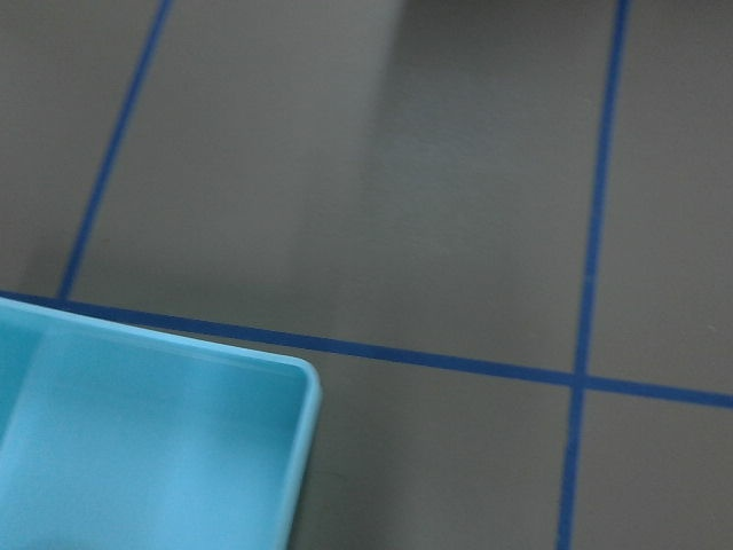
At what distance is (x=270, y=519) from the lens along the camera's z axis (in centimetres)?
37.4

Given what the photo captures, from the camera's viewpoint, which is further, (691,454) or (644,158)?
(644,158)

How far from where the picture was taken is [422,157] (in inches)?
16.71

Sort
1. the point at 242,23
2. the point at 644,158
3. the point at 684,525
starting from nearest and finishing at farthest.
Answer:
the point at 684,525 → the point at 644,158 → the point at 242,23

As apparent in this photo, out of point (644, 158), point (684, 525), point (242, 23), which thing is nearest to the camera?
point (684, 525)

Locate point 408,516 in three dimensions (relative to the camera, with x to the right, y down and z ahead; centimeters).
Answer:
(2.9, 17.3, 37.5)

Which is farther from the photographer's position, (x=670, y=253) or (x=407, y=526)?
(x=670, y=253)

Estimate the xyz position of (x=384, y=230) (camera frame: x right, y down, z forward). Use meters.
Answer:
(0.014, -0.033, 0.413)

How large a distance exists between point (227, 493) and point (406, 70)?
358mm

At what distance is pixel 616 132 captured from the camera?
0.424 meters

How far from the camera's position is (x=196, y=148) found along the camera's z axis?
43.3cm

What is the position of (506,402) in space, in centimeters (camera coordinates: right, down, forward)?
(10.3, 9.5, 38.8)

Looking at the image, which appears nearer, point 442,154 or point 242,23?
point 442,154

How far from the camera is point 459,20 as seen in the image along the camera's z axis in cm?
44.9

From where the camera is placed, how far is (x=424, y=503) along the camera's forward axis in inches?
14.81

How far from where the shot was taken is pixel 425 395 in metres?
0.390

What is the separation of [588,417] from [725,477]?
0.341 ft

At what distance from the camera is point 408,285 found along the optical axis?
0.405 metres

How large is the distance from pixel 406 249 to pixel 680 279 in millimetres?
210

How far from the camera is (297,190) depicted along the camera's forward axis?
421mm

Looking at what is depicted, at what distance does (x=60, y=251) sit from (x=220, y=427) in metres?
0.193

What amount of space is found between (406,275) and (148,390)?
21.3cm

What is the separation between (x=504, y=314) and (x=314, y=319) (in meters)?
0.144
